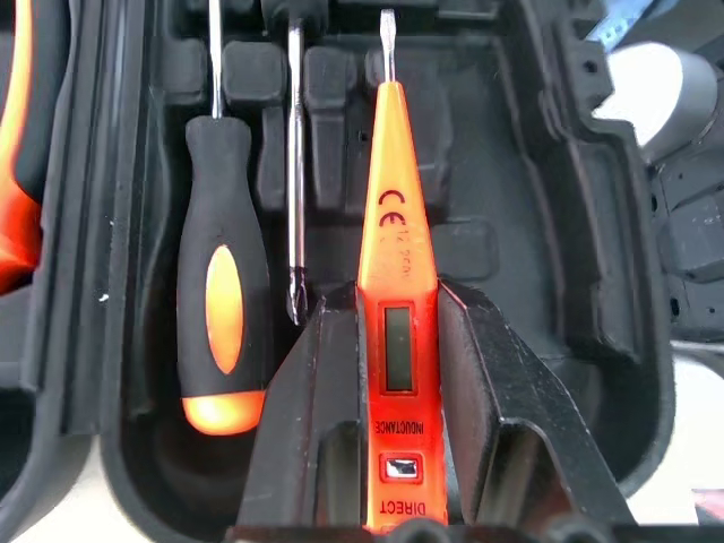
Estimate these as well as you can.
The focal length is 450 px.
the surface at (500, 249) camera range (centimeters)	14.0
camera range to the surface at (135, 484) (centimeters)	9.5
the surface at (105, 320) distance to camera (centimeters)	10.2
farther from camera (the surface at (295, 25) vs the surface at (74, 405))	surface at (295, 25)
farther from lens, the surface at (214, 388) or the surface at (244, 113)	surface at (244, 113)
